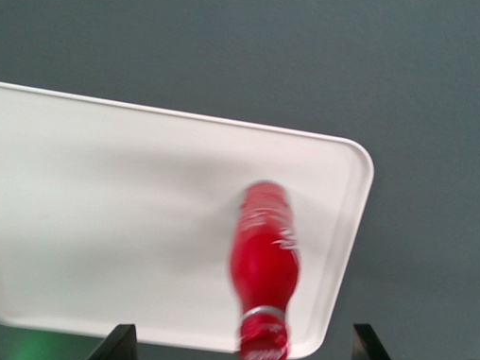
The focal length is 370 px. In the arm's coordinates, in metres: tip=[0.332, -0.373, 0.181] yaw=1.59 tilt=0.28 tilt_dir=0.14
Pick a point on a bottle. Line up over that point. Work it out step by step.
Bottle: at (264, 252)
Where the gripper would land: (243, 233)
Offset right in the picture ≈ 0.013 m
Offset up in the picture ≈ -0.003 m
Picture right, in the arm's axes = (cos(yaw), sin(yaw)) = (cos(1.59), sin(1.59)) = (-0.019, 1.000)
Picture up, in the arm's axes = (-sin(yaw), cos(yaw)) = (-1.000, -0.019)
Move = offset right · picture right + offset up · picture up = 0.013 · (-0.019, 1.000) + (-0.003) · (-1.000, -0.019) = (0.003, 0.013) m
Goal = tip + move = (0.332, -0.373) + (0.003, 0.013) = (0.335, -0.360) m
Length of the move = √(0.003² + 0.013²) = 0.013 m
Lined up to begin with (within 0.02 m)? 0.013 < 0.02, so yes
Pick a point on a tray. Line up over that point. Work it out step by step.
Tray: at (99, 215)
Where the gripper would land: (243, 233)
Offset right in the picture ≈ -0.134 m
Offset up in the picture ≈ -0.026 m (as if seen from straight overhead; perspective puts the point's pixel above the landing spot)
Picture right, in the arm's axes = (cos(yaw), sin(yaw)) = (cos(1.59), sin(1.59)) = (-0.019, 1.000)
Picture up, in the arm's axes = (-sin(yaw), cos(yaw)) = (-1.000, -0.019)
Move = offset right · picture right + offset up · picture up = -0.134 · (-0.019, 1.000) + (-0.026) · (-1.000, -0.019) = (0.029, -0.134) m
Goal = tip + move = (0.332, -0.373) + (0.029, -0.134) = (0.361, -0.507) m
Length of the move = √(0.029² + (-0.134)²) = 0.137 m
Lined up to begin with (within 0.02 m)? 0.137 ≥ 0.02, so no
